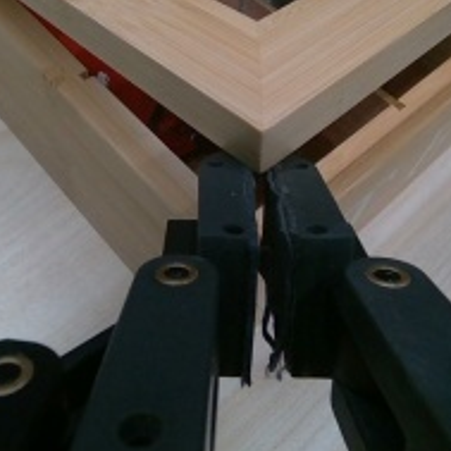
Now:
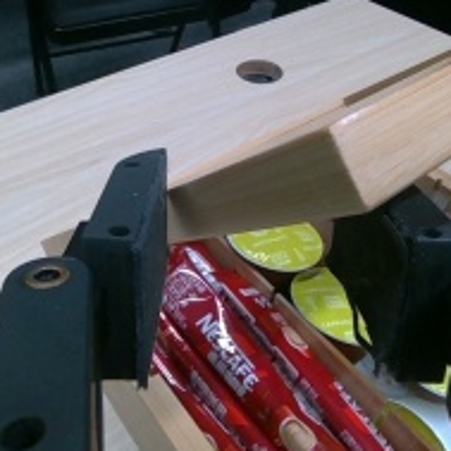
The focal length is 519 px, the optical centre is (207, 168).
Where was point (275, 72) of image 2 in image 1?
out of view
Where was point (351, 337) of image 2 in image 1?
out of view
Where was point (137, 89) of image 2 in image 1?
out of view
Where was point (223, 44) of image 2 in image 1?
out of view
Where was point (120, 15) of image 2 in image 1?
out of view
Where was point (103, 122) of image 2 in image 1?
out of view
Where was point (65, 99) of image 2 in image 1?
out of view
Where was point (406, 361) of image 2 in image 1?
on the gripper
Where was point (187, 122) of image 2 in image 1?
out of view
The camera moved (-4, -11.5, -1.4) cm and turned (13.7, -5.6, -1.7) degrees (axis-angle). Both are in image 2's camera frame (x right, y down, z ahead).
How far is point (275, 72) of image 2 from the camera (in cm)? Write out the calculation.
Same point in image 1: out of view, so can't triangulate
Depth ≈ 55.6 cm
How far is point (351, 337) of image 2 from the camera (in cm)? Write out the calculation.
Same point in image 1: out of view, so can't triangulate
Depth ≈ 23.3 cm
